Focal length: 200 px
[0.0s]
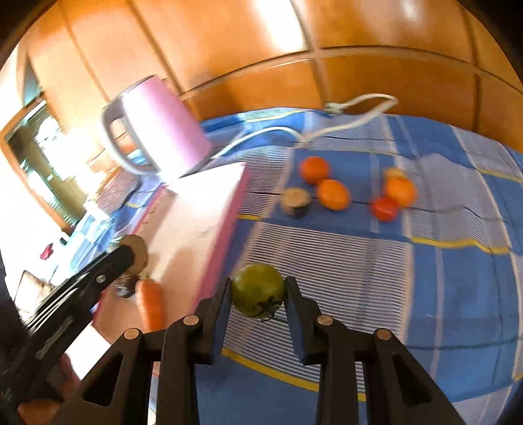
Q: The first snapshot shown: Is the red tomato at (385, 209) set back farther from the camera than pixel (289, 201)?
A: no
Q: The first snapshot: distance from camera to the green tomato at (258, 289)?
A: 10.4 cm
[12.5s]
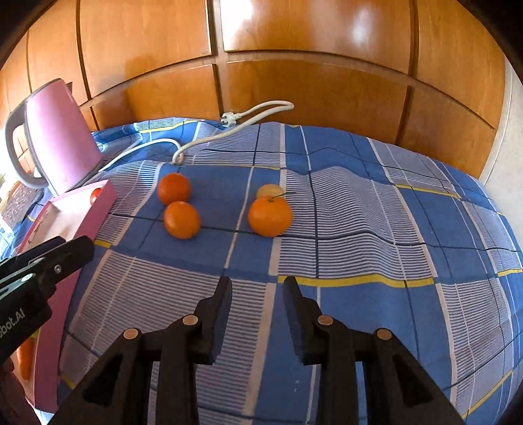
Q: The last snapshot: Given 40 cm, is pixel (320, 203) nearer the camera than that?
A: yes
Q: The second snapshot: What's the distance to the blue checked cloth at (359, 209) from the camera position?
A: 20.3 cm
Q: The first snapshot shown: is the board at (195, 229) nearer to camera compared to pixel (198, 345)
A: no
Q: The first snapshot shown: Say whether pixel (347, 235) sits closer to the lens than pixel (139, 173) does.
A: yes
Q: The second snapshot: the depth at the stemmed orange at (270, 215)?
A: 17.5 cm
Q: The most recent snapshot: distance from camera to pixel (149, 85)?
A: 31.3 cm
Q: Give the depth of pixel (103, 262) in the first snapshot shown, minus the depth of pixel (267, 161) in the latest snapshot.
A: -16.8 cm
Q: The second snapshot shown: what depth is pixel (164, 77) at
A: 30.2 cm
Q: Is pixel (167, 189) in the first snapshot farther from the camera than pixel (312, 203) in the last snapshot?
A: yes
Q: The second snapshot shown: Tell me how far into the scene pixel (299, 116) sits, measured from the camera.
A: 35.2 cm
